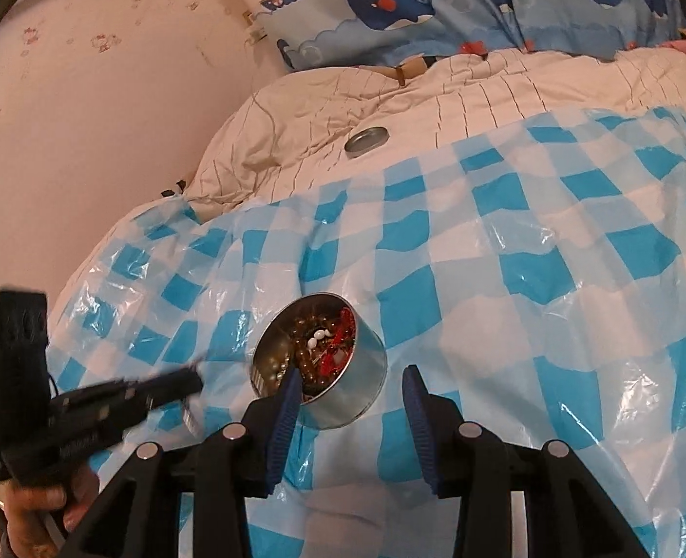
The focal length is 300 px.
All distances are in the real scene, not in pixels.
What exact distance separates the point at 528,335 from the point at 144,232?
57.9cm

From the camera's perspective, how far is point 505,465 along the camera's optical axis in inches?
2.22

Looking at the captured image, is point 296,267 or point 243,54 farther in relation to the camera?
point 243,54

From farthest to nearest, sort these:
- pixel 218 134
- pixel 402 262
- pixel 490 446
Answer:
pixel 218 134 > pixel 402 262 > pixel 490 446

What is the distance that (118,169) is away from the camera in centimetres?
65.9

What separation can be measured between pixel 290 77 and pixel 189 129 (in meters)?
0.389

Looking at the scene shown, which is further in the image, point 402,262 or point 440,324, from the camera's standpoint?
point 402,262

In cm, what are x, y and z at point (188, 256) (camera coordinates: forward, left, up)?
(47.2, 26.8, 4.2)

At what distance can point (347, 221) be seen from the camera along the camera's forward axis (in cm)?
37.0

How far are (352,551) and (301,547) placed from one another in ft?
0.125

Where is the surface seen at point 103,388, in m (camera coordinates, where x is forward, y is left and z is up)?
(0.152, 0.173, -0.073)

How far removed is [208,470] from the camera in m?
0.058

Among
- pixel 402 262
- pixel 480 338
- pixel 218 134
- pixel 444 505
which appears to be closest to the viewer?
pixel 444 505

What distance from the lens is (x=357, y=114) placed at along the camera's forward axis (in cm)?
72.1

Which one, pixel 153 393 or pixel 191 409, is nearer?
pixel 153 393

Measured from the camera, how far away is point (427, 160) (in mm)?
409

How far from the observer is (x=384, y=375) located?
0.689ft

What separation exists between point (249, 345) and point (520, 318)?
0.238 meters

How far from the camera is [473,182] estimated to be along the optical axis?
0.298 meters

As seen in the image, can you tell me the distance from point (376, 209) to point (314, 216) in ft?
0.316

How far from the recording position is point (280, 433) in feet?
0.282

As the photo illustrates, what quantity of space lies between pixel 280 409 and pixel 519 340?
0.130m

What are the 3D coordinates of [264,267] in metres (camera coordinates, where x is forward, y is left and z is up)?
(0.316, 0.085, 0.013)
